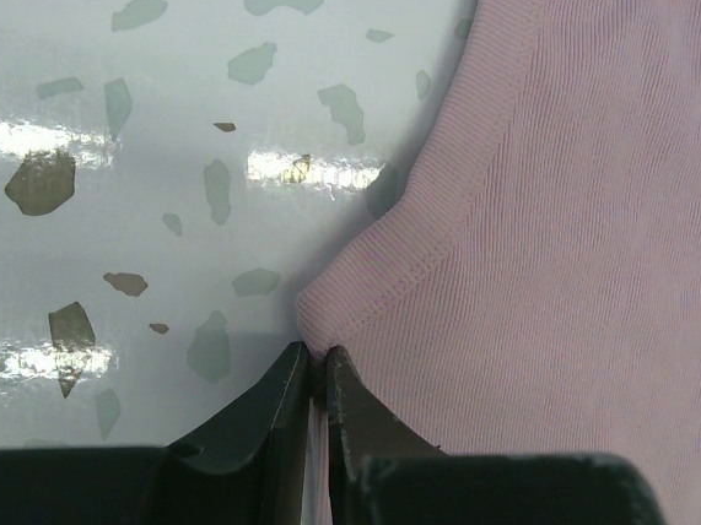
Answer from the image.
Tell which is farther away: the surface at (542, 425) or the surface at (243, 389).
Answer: the surface at (542, 425)
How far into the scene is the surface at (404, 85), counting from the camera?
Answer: 14.8 centimetres
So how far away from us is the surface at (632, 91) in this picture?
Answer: 17.0 centimetres
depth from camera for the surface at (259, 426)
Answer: 8.3 centimetres
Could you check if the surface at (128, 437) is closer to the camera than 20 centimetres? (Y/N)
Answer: Y
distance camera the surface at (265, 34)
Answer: 13.3 centimetres
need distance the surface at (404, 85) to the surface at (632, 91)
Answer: 8.6 centimetres
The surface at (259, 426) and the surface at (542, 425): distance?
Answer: 13.1 centimetres
